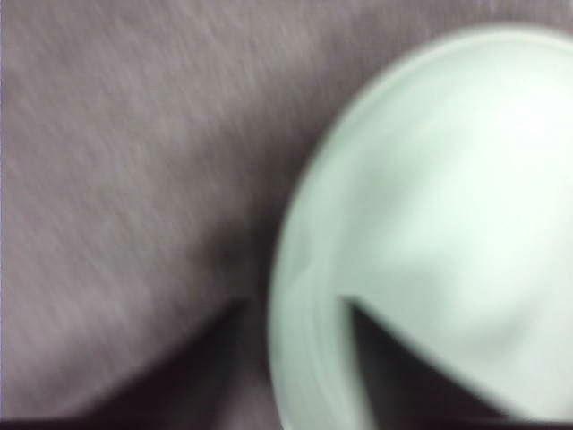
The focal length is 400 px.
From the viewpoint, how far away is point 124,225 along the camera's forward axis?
12.4 centimetres

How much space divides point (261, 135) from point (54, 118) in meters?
0.061

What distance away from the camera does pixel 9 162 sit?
0.114 meters

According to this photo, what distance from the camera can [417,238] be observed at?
13.9cm

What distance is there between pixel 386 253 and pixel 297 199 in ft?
0.121

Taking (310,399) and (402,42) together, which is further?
(402,42)

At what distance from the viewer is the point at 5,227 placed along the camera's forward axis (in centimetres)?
11.4

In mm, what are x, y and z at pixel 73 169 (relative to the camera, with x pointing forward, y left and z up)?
(119, 65, 13)

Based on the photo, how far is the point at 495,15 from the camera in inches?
6.57

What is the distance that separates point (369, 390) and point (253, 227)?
0.065 m

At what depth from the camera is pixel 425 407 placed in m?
0.070

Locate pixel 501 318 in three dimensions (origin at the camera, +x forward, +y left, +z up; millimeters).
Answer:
(154, -79, -40)

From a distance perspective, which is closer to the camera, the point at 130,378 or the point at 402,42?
the point at 130,378

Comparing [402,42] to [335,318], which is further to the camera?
[402,42]

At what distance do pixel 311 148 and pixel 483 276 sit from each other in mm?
79

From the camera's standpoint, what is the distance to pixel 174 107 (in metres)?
0.128

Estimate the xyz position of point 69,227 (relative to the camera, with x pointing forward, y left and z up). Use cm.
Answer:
(11.9, 6.6, -0.4)

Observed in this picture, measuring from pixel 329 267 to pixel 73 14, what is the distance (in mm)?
106

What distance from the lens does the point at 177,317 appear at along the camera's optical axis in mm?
129

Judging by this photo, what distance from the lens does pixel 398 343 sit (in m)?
0.094

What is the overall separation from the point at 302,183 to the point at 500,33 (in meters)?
0.093
